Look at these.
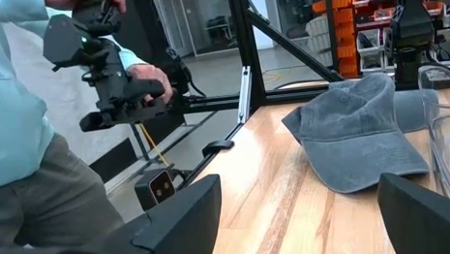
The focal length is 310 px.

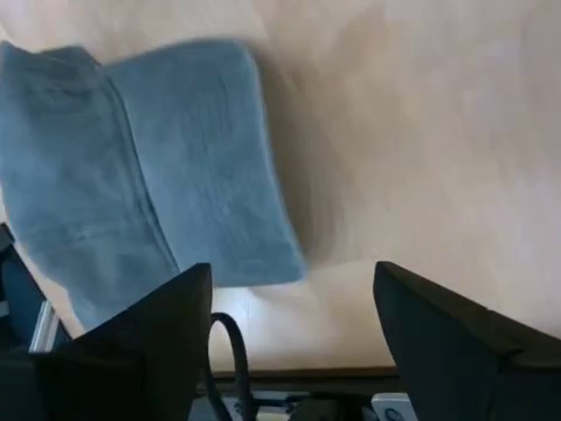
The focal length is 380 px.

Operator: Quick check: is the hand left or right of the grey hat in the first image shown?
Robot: left
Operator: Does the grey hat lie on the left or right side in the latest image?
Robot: left
